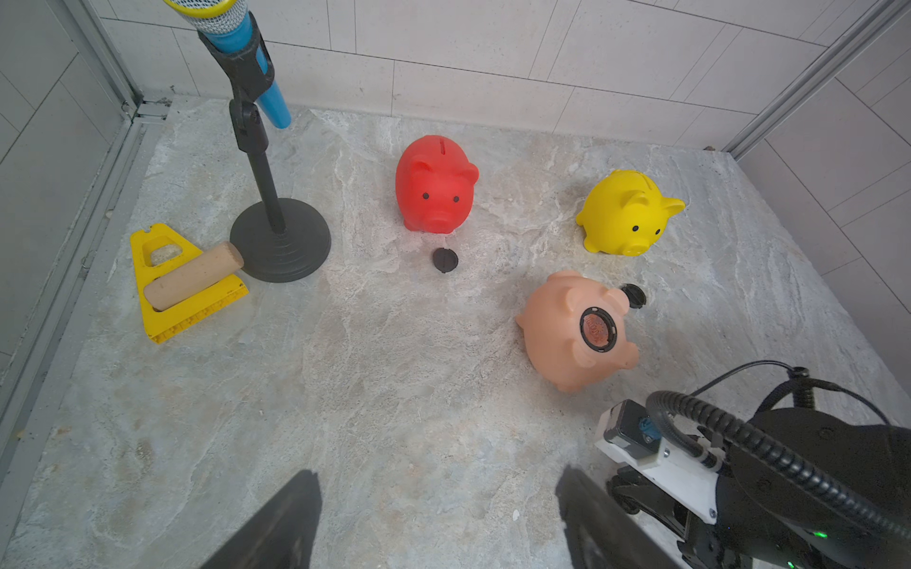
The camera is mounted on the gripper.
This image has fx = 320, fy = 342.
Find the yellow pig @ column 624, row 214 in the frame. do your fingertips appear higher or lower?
lower
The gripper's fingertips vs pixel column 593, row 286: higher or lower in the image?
lower
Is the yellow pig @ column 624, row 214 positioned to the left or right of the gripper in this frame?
right
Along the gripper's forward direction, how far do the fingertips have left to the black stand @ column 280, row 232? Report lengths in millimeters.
~300 mm
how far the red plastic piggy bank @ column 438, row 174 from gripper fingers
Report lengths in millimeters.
~334 mm
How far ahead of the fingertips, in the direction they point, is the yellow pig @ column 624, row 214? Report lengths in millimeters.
~368 mm
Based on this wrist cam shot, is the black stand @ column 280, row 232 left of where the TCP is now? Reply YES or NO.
YES
